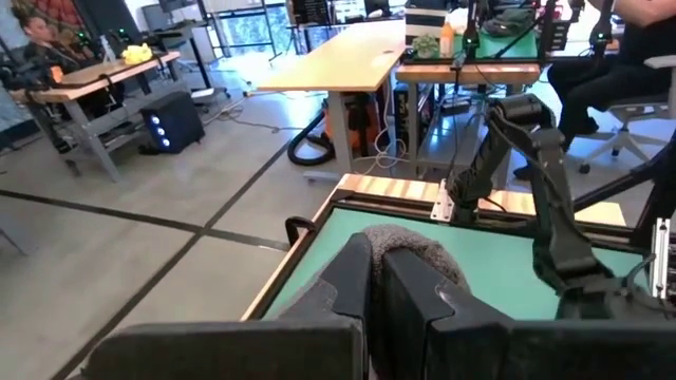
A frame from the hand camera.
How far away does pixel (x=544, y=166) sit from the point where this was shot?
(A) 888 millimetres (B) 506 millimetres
(B) 506 millimetres
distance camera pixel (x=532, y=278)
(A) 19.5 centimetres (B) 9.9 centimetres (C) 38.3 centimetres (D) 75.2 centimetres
(D) 75.2 centimetres
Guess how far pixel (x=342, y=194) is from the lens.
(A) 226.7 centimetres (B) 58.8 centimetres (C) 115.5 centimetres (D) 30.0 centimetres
(C) 115.5 centimetres
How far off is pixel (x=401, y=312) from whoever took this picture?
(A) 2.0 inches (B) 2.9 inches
(B) 2.9 inches
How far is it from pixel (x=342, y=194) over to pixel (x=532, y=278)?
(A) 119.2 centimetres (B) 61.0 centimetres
(B) 61.0 centimetres
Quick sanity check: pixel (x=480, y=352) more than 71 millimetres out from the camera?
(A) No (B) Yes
(A) No
